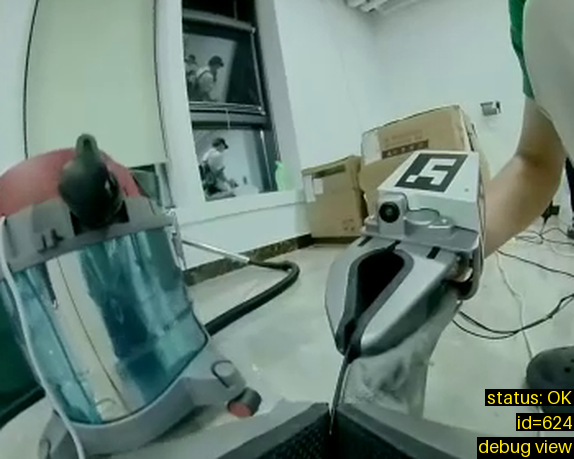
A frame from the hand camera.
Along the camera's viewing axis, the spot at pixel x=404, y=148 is 115.8 centimetres out.
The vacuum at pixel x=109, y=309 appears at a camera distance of 27.5 centimetres.
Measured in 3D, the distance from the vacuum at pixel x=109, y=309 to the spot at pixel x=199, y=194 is 125.1 centimetres.
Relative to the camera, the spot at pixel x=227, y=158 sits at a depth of 191.3 centimetres.
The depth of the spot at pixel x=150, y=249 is 34.1 centimetres.
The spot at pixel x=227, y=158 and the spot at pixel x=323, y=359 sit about 175.4 centimetres from each other.
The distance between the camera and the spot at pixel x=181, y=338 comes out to 34.8 centimetres.
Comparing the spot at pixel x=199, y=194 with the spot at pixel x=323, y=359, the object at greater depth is the spot at pixel x=199, y=194.
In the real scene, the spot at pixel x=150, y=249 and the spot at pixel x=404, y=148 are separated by 120.2 centimetres, point to point.
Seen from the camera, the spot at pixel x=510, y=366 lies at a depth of 27.1 centimetres.
